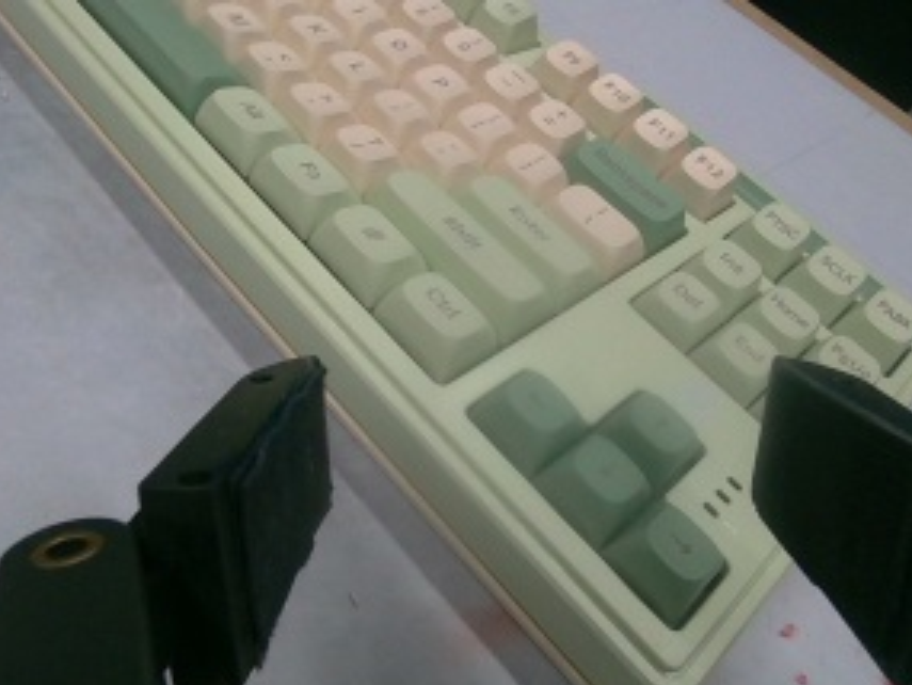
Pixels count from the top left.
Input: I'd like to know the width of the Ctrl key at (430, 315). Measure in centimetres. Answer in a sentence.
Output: The breadth of the Ctrl key at (430, 315) is about 2.2 centimetres.
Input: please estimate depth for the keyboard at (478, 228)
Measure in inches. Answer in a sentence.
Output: The z-distance from the camera to the keyboard at (478, 228) is 6.5 inches.
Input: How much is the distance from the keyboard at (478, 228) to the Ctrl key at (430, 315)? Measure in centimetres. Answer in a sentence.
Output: A string stretched from the keyboard at (478, 228) to the Ctrl key at (430, 315) would measure 3.1 centimetres.
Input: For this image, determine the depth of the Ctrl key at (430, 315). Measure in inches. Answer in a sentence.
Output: The estimated depth of the Ctrl key at (430, 315) from the camera is 5.7 inches.
